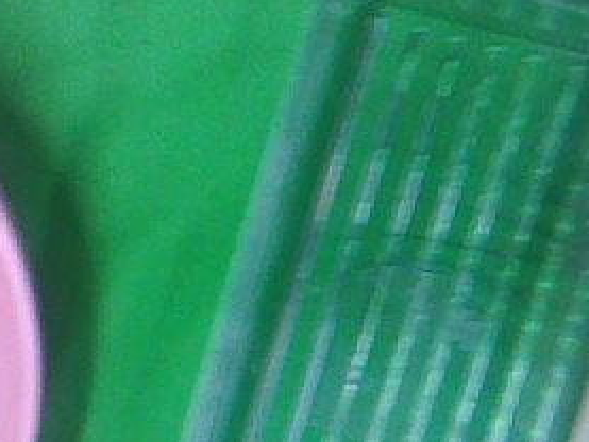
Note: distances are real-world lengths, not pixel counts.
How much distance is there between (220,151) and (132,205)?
2.9 cm

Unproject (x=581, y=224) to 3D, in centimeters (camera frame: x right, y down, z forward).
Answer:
(7.9, 0.1, 29.8)

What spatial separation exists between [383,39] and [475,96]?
0.030 metres

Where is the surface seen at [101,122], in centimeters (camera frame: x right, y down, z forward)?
(-5.4, -2.7, 29.3)

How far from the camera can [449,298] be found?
11.82 inches

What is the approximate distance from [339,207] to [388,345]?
4.2 cm

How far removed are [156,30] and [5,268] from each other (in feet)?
0.252

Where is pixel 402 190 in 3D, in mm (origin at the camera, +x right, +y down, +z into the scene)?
(30, -9, 297)

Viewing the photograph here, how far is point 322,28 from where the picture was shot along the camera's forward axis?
0.952ft

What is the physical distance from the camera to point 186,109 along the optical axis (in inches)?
11.54

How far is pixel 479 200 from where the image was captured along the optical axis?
11.71 inches

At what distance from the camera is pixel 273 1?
290 mm

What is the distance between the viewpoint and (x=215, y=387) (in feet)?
0.987

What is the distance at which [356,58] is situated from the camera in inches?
11.49

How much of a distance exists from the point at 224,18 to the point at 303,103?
0.103 ft

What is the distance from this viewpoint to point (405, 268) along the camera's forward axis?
29.9 centimetres

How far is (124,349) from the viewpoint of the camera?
30.0 centimetres
